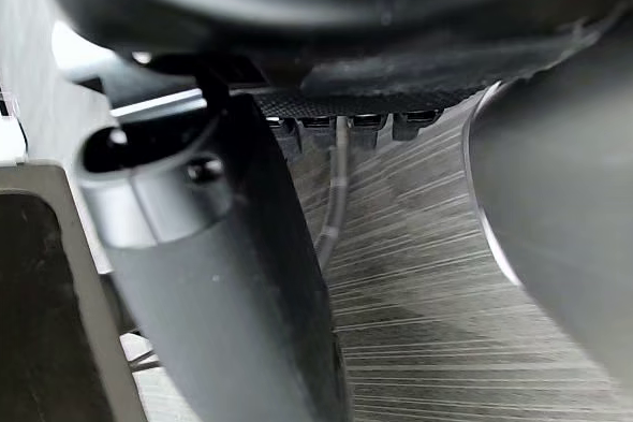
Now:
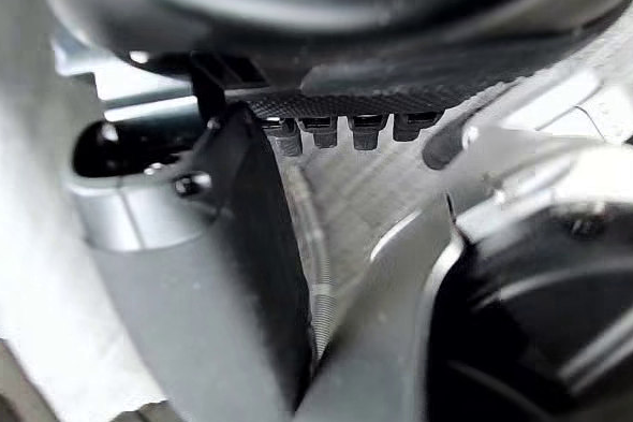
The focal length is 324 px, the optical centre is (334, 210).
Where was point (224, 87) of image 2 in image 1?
on the gripper
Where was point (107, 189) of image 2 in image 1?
moved
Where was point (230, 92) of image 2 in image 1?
on the gripper
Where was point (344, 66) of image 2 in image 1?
on the gripper
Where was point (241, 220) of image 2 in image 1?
on the gripper
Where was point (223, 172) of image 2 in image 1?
on the gripper
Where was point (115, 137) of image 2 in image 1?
on the gripper
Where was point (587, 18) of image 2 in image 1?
on the gripper
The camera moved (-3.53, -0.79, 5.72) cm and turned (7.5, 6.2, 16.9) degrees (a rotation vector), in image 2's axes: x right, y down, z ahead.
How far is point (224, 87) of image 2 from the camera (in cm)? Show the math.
Same point in image 1: it moves with the camera, so can't triangulate
Depth by eye ≈ 6.6 cm
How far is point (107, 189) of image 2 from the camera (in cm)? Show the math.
Same point in image 1: it moved, so can't triangulate
Depth by eye ≈ 4.7 cm
